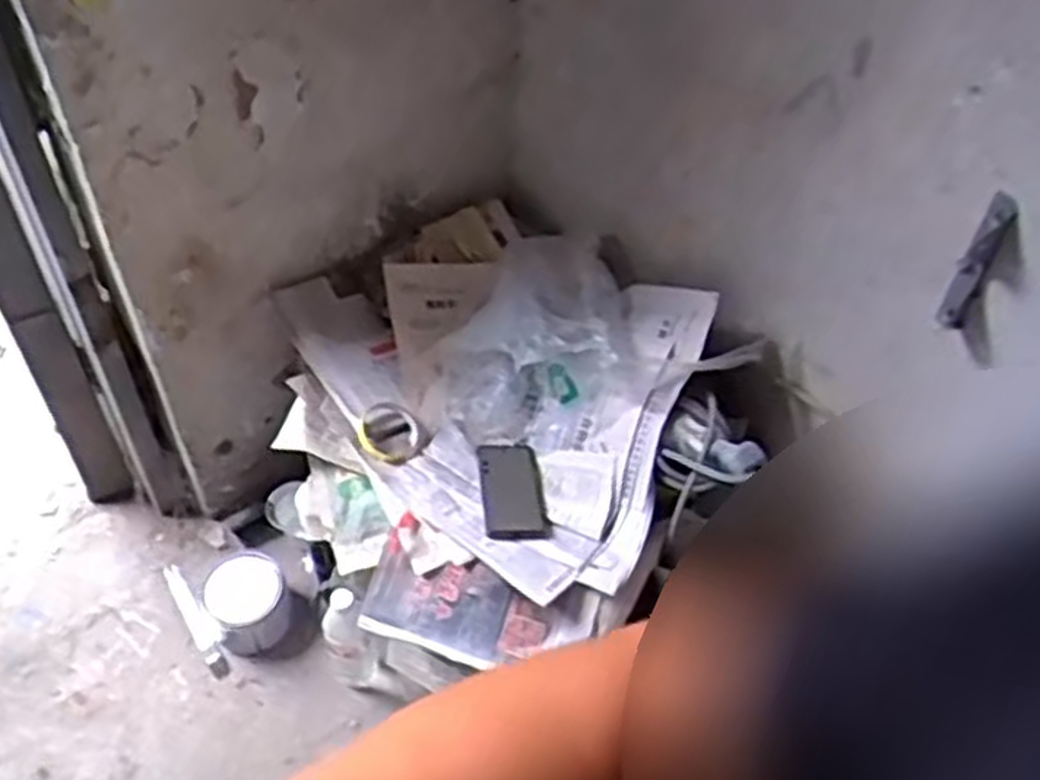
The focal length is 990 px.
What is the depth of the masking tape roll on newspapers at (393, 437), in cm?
134.4
